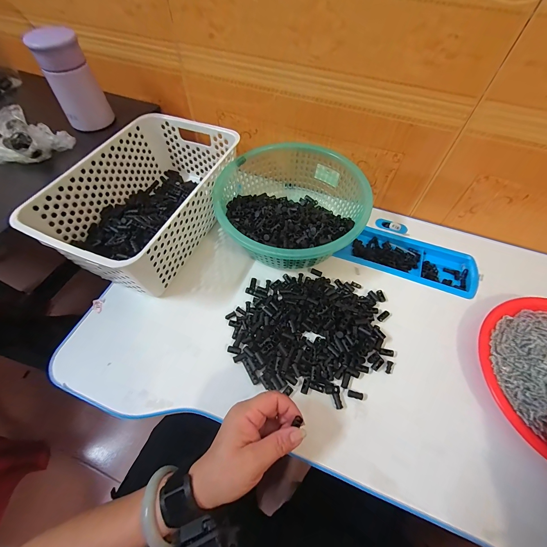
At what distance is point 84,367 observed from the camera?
1.213 ft

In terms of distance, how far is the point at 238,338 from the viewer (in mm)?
382

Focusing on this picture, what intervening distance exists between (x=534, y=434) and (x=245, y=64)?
2.056ft

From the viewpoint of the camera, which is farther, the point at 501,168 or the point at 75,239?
the point at 75,239

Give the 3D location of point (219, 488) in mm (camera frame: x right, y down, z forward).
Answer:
(-50, 198, 252)

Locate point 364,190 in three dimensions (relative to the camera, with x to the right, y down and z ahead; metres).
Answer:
(0.140, -0.128, 0.419)

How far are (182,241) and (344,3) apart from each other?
36.8 cm

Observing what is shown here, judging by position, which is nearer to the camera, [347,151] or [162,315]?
[162,315]

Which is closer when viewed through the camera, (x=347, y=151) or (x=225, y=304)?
(x=225, y=304)

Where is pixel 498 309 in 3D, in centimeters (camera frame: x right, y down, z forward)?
(32.5, 5.2, 39.4)

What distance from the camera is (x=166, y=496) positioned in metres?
0.258

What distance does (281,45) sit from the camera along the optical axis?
38.7 cm

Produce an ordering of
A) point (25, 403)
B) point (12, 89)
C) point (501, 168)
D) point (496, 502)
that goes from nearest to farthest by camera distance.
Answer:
point (496, 502), point (501, 168), point (12, 89), point (25, 403)

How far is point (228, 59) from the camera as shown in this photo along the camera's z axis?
0.432 meters

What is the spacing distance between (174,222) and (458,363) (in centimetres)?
42.4

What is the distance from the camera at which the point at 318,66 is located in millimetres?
392

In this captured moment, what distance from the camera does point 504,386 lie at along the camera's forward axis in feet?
1.106

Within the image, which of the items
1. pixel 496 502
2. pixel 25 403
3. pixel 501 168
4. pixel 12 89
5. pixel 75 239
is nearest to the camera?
pixel 496 502

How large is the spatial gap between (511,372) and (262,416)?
324 mm

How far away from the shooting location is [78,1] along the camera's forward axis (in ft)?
1.505

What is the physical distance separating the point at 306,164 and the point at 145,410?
18.13 inches

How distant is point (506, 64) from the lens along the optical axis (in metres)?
0.321

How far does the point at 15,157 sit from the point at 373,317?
0.582 m
